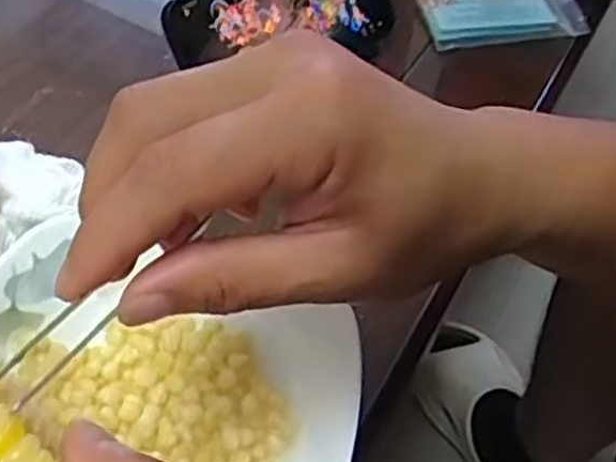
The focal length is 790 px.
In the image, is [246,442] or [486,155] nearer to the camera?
[486,155]

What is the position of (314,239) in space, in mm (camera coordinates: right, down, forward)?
(2, 2, 227)

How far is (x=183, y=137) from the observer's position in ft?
0.684

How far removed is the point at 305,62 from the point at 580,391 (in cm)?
49.7

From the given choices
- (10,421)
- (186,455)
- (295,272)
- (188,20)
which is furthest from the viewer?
(188,20)

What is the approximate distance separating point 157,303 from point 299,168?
0.055m

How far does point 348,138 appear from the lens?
20.7 cm

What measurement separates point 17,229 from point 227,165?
24.2cm

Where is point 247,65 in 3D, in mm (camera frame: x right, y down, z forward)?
(-17, -47, 222)

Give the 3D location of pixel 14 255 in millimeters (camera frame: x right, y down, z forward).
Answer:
(-135, 11, 369)

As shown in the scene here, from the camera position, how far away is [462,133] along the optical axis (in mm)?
235

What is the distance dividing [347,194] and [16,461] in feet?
0.349

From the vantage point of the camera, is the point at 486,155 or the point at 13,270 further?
the point at 13,270

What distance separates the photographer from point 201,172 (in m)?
0.204

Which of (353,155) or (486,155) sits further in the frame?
(486,155)

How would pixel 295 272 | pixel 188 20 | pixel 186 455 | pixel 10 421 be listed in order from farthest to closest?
1. pixel 188 20
2. pixel 186 455
3. pixel 295 272
4. pixel 10 421

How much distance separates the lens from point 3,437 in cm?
19.7

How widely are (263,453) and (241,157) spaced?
0.189 meters

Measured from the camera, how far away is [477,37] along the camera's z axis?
1.853 ft

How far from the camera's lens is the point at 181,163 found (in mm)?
203

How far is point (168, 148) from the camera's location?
8.15 inches

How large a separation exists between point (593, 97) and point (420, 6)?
3.014 feet

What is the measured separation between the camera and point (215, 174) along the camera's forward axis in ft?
0.670
